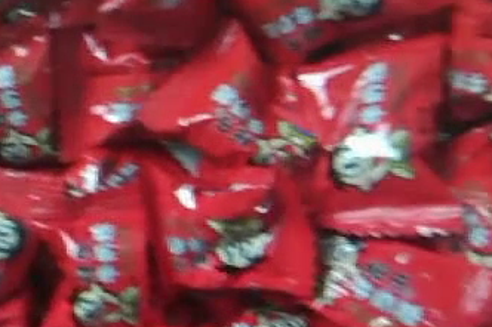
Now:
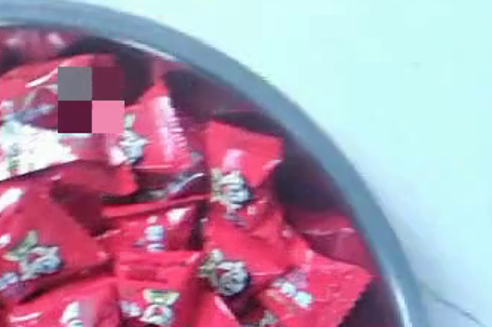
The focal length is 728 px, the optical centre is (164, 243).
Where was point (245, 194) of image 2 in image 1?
out of view
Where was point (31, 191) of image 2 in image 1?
out of view
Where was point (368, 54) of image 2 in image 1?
out of view
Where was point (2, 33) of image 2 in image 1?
out of view
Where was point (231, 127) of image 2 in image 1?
out of view
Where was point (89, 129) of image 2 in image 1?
out of view
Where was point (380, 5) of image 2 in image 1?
out of view
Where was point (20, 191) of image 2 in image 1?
out of view
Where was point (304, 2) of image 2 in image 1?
out of view
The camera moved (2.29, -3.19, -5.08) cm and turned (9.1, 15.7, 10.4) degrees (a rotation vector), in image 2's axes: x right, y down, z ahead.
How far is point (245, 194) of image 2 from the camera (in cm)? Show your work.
In image 1: out of view, so can't triangulate
Estimated depth ≈ 21.0 cm
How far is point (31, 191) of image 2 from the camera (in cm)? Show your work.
In image 1: out of view, so can't triangulate
Estimated depth ≈ 20.2 cm
